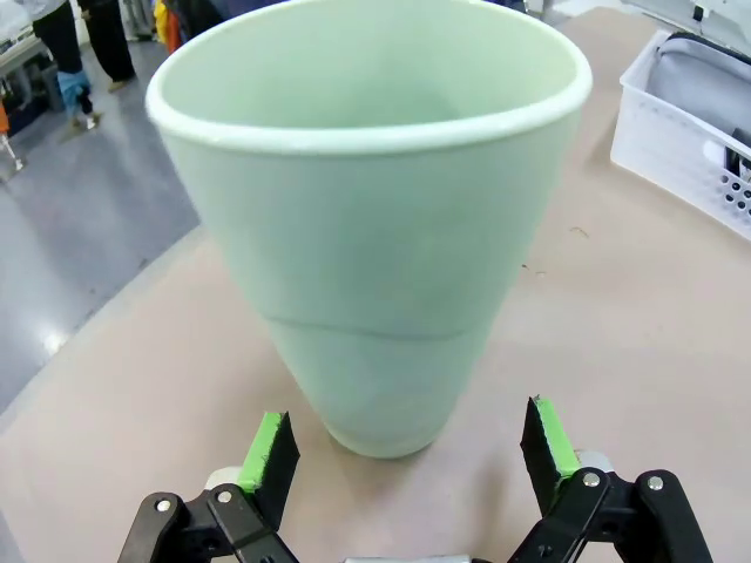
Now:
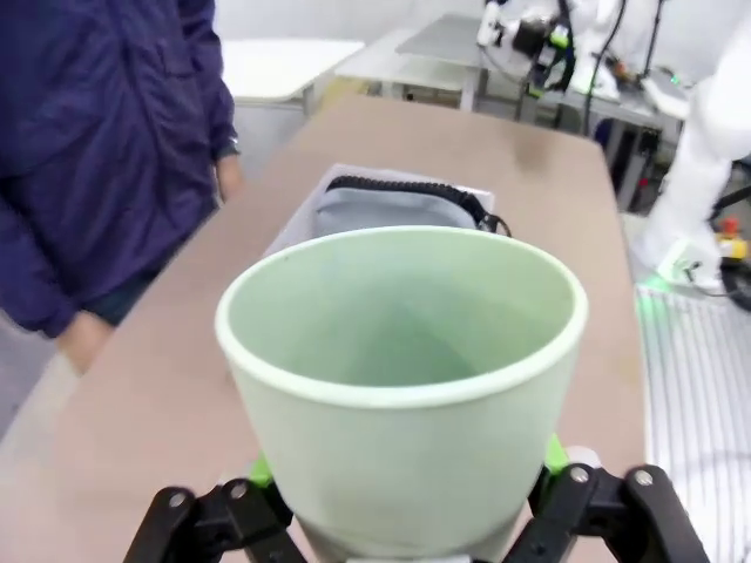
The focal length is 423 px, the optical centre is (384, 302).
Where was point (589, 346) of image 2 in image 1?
out of view
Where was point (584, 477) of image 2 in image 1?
on the gripper
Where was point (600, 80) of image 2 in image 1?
out of view
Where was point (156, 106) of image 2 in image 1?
out of view
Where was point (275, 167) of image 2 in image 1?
[567, 30]
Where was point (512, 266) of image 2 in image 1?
moved
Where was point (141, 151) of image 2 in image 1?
out of view
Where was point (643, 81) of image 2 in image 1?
out of view
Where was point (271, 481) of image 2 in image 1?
on the gripper
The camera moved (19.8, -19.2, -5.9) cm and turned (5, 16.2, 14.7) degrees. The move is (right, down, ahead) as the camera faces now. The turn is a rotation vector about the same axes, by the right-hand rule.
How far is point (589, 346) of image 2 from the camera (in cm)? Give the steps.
In image 1: out of view, so can't triangulate
Estimated depth ≈ 44.2 cm
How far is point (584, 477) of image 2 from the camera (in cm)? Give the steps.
In image 1: it moves with the camera, so can't triangulate
Estimated depth ≈ 9.0 cm
